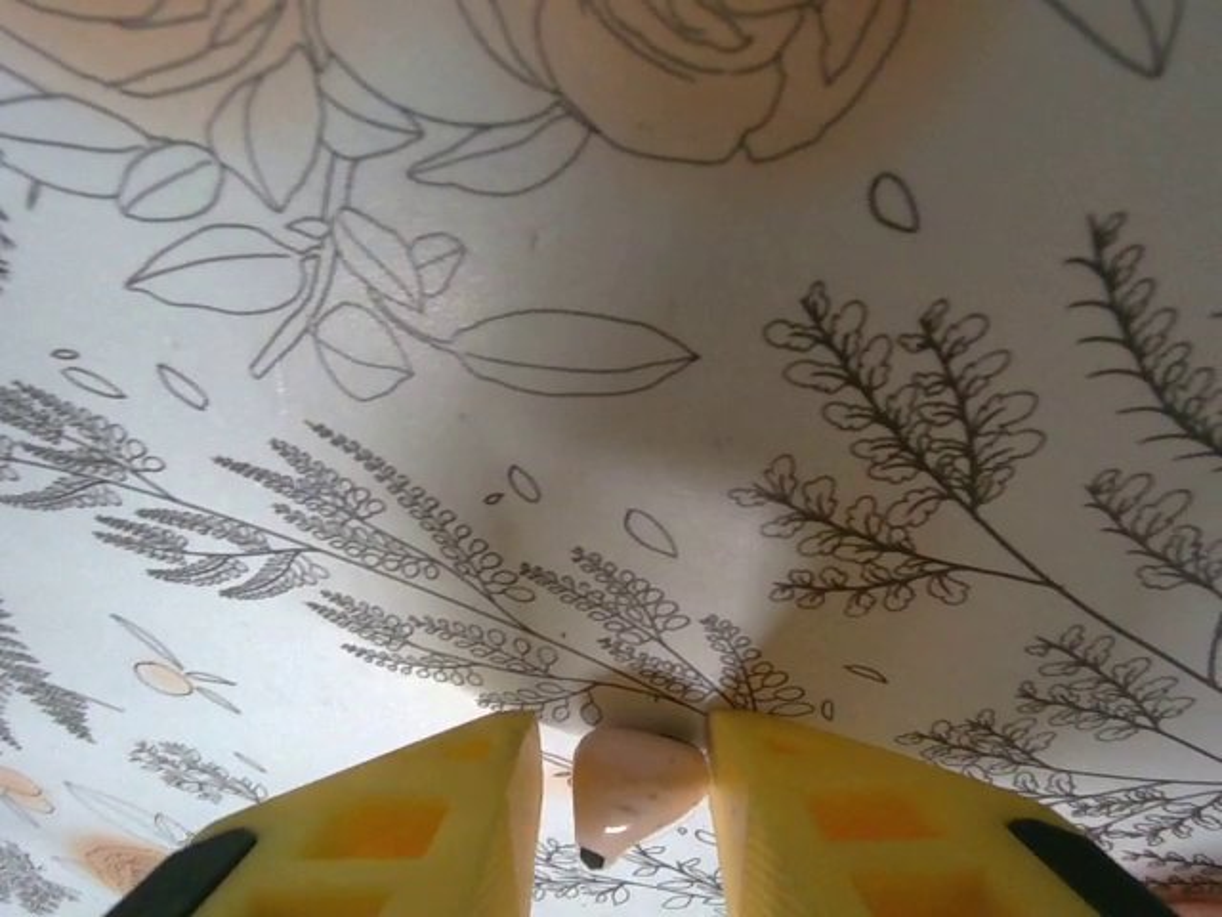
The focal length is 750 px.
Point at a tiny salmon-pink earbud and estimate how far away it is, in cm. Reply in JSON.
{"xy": [638, 782], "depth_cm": 8.7}
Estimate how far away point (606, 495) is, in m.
0.071
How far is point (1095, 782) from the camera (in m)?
0.085
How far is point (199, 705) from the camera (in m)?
0.111
